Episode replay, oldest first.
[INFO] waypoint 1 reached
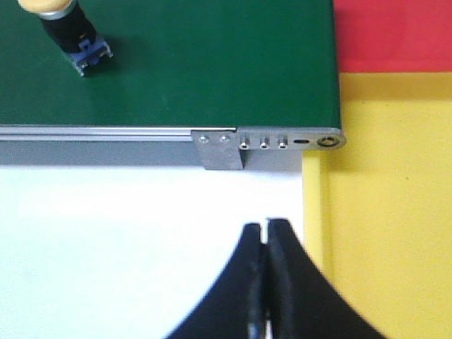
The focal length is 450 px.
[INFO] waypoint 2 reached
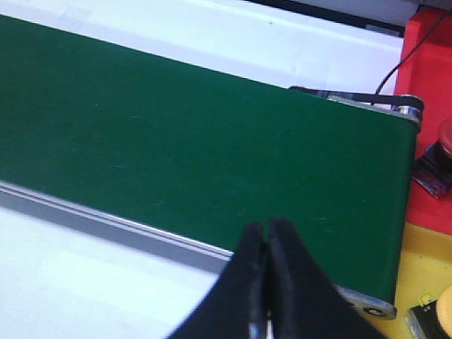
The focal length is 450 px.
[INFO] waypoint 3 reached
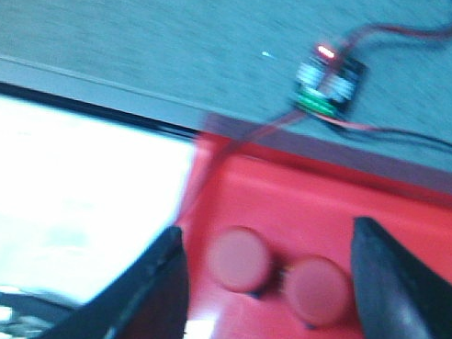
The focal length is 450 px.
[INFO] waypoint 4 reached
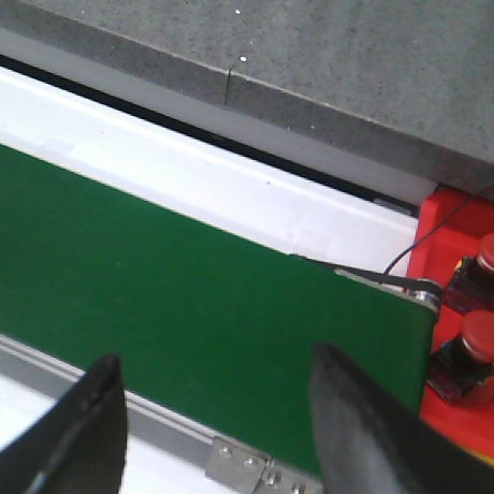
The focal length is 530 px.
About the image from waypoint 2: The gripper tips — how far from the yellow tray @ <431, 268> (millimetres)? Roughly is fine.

300 millimetres

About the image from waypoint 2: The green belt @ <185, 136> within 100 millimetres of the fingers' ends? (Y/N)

N

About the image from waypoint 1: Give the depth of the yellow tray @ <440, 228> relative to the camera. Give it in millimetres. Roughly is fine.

358 millimetres

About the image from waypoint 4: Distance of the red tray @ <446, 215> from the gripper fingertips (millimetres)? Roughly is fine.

449 millimetres

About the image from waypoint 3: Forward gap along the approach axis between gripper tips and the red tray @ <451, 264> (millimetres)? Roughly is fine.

186 millimetres

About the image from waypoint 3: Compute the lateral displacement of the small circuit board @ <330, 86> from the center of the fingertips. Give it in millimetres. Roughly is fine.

36 millimetres right

